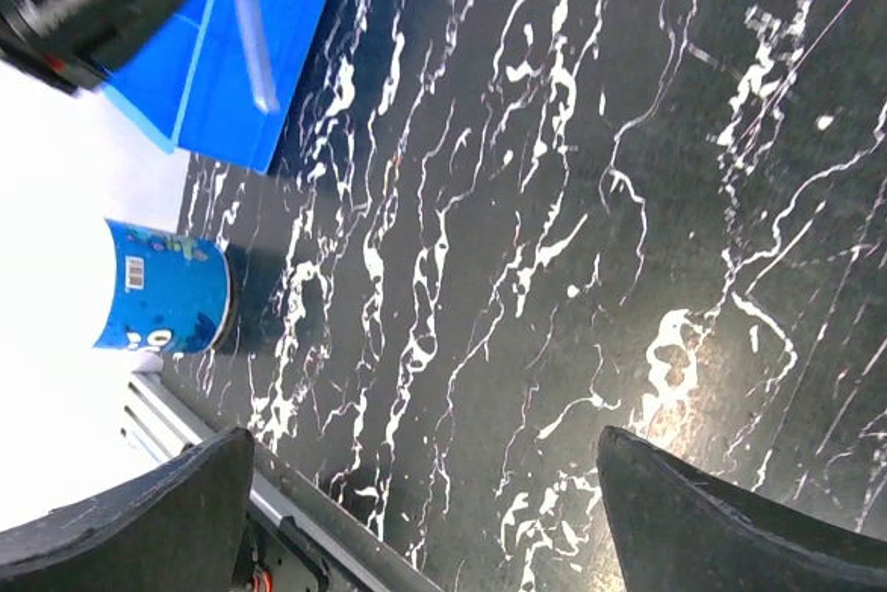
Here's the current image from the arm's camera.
How far must you still advance to be level with the blue divided tray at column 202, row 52, in mm?

358

How far apart sideways are the gripper tips and the blue divided tray, and in what direction, in mm? Use signs: + is right.

-161

